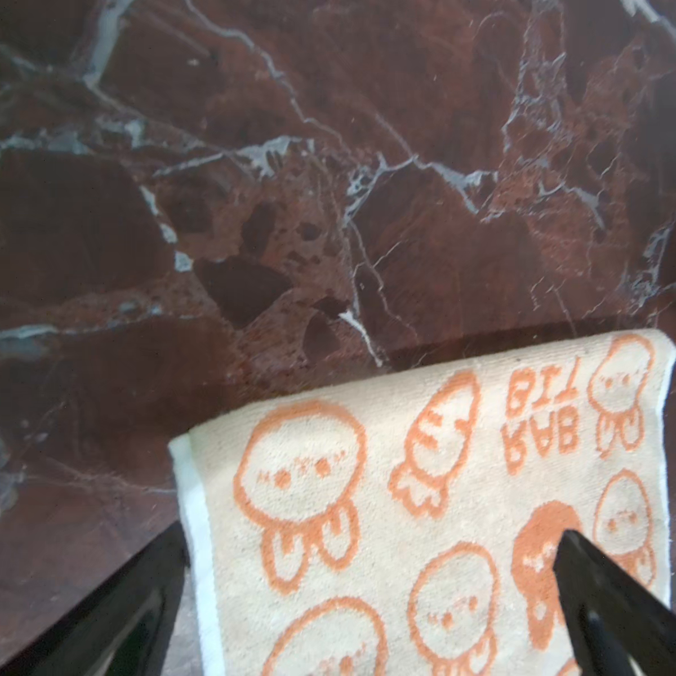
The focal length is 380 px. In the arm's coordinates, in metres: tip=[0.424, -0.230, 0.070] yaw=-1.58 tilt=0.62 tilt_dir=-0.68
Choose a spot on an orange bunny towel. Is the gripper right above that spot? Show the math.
Orange bunny towel: pixel (416, 469)
Going straight down, the gripper lands at: (309, 485)
Gap right in the image ≈ 0.046 m
Gap up in the image ≈ -0.001 m
Image right, in the arm's axes = (cos(yaw), sin(yaw)) = (cos(-1.58), sin(-1.58)) = (-0.009, -1.000)
Image up, in the arm's axes = (-sin(yaw), cos(yaw)) = (1.000, -0.009)
Move = gap right × image right + gap up × image up = 0.046 × (-0.009, -1.000) + (-0.001) × (1.000, -0.009) = (-0.001, -0.046) m
Target = tip + move = (0.424, -0.230) + (-0.001, -0.046) = (0.423, -0.276) m
Length of the move = √((-0.001)² + (-0.046)²) = 0.046 m
Lined up (within 0.02 m)? 0.046 ≥ 0.02, so no
